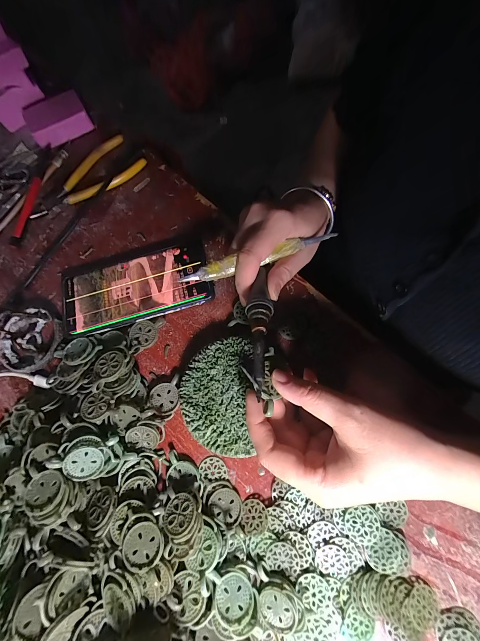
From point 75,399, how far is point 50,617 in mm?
147

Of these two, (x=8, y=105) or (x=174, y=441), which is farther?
(x=8, y=105)

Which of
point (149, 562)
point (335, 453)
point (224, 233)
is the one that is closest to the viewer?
point (335, 453)

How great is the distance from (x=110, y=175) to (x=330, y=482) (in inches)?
15.93

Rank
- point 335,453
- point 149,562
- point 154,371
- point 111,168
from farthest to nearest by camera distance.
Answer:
point 111,168 > point 154,371 > point 149,562 > point 335,453

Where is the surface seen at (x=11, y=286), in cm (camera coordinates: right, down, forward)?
(-26.6, -4.0, 32.1)

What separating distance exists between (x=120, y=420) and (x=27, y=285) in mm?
204

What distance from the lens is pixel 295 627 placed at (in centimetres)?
19.8

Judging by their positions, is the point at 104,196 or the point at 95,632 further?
the point at 104,196

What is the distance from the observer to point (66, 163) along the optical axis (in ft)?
1.179

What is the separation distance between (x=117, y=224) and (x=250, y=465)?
304 millimetres

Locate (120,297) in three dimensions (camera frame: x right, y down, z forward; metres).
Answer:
(-0.127, -0.024, 0.293)

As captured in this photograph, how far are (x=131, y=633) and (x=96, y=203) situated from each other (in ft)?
1.336

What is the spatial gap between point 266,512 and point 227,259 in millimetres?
218

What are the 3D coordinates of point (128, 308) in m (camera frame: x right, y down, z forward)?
(-0.116, -0.013, 0.287)

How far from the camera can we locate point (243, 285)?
24.5 centimetres

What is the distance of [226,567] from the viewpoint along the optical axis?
0.214 metres

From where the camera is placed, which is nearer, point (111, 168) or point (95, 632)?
point (95, 632)

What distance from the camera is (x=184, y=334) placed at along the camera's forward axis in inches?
11.31

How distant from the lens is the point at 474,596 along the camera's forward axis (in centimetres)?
20.7

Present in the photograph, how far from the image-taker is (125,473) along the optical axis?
23.9 cm

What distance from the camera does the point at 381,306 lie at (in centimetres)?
25.7

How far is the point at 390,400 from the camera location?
0.813 ft
